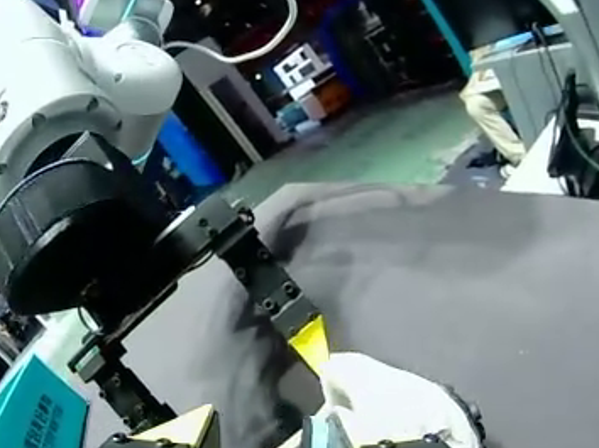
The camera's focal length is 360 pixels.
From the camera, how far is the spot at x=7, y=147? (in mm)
It's about 140 mm away.
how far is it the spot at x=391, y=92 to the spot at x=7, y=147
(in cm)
That's roughly 532 cm.
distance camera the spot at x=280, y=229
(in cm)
Approximately 64 cm.
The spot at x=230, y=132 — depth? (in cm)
The spot at x=230, y=132 sits about 596 cm away.
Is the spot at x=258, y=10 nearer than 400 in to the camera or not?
Yes
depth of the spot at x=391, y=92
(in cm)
I'd estimate 488 cm.
